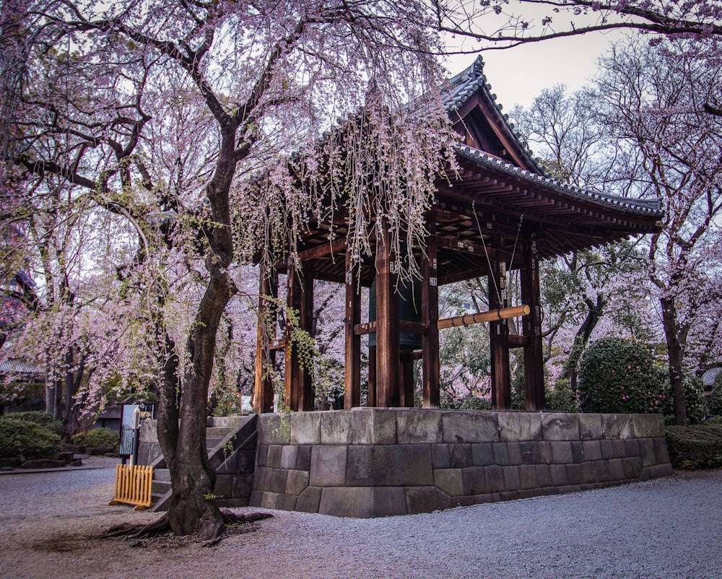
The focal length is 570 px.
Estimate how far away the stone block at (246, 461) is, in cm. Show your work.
Endpoints: (245, 448), (245, 474)
Physical size ≈ 37.8 cm
Apparent size = 474 − 448 = 26 px
Depth = focal length × physical size / apparent size = 570 × 37.8 / 26 = 828.7 cm
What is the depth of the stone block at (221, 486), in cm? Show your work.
Endpoints: (223, 474), (223, 499)
Physical size ≈ 33.8 cm
Apparent size = 499 − 474 = 25 px
Depth = focal length × physical size / apparent size = 570 × 33.8 / 25 = 770.6 cm
